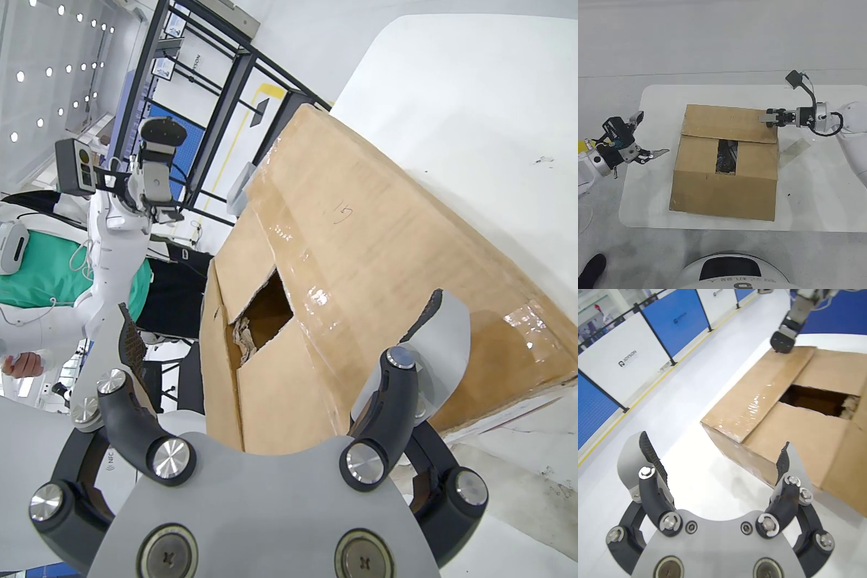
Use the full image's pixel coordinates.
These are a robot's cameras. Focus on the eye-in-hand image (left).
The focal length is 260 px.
Operator: Report the depth value at the box at pixel x=378, y=229. In meters, please.
Robot: 0.165 m.
Operator: Is the surface at x=232, y=418 more distant from the camera than 0.2 m? Return a boolean.
Robot: True
Operator: Kindly provide the distance between the surface at x=498, y=81 and the box at pixel x=378, y=229. In meters, please.
Robot: 0.278 m.
Operator: Of the surface at x=243, y=74 and the surface at x=467, y=189, which has the smaller depth?
Robot: The surface at x=467, y=189.
Operator: Are the camera and the surface at x=283, y=529 separated by more than 0.032 m? Return a boolean.
Robot: True
Operator: What distance is there between the surface at x=232, y=418 and the surface at x=243, y=74? In meters, please.
Robot: 1.333 m.
Operator: Quick check: how far is the surface at x=332, y=415 from the surface at x=467, y=189? In meters, please.
Robot: 0.275 m.
